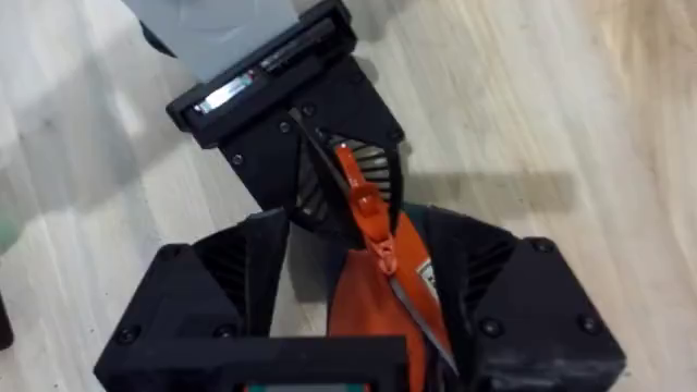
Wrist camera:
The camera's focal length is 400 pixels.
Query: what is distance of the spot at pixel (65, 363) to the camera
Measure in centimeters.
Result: 32.7 cm, roughly.
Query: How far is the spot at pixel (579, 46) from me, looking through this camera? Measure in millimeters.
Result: Estimated at 285 mm.
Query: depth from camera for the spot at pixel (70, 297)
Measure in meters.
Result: About 0.326 m from the camera.
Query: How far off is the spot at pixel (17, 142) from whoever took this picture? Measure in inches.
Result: That's 13.0 in.
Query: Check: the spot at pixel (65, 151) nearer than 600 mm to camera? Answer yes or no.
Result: Yes.
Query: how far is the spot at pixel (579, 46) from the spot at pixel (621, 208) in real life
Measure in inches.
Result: Around 4.7 in.
